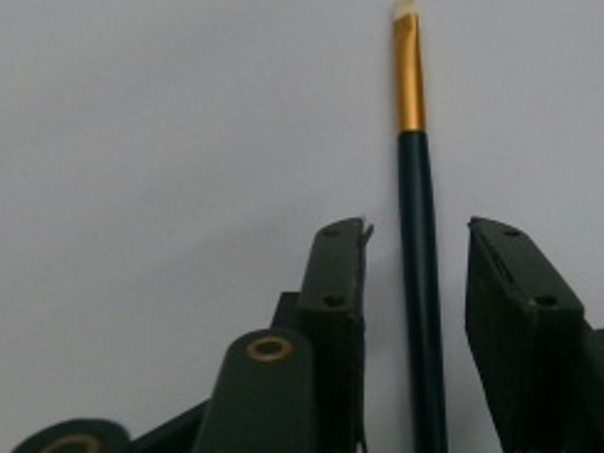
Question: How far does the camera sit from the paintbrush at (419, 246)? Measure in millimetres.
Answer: 123 mm

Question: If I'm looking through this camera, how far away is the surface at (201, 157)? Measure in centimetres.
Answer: 13.8 cm

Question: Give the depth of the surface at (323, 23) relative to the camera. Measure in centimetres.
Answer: 14.9 cm

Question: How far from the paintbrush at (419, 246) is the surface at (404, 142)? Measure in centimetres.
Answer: 2.7 cm

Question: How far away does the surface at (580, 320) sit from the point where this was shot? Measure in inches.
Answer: 2.6 in

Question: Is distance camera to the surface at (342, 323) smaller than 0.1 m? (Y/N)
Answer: Y

